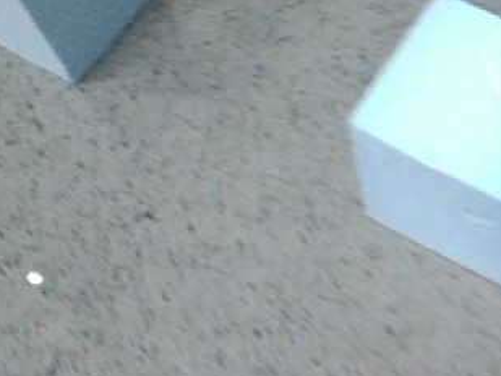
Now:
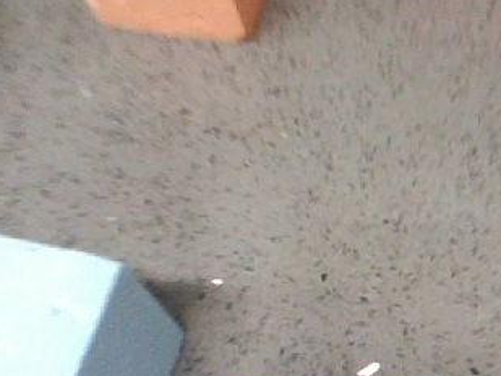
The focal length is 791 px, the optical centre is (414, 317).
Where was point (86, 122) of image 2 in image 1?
out of view
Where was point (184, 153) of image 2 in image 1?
out of view
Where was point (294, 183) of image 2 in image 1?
out of view
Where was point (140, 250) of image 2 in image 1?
out of view
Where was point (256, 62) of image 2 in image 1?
out of view
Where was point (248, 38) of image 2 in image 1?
out of view
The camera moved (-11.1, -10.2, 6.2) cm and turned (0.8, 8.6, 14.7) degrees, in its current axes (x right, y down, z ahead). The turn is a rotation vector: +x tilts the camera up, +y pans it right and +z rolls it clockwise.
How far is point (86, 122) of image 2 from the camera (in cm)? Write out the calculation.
In image 1: out of view, so can't triangulate
Estimated depth ≈ 29.3 cm
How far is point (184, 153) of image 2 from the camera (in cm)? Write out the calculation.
In image 1: out of view, so can't triangulate
Estimated depth ≈ 28.7 cm
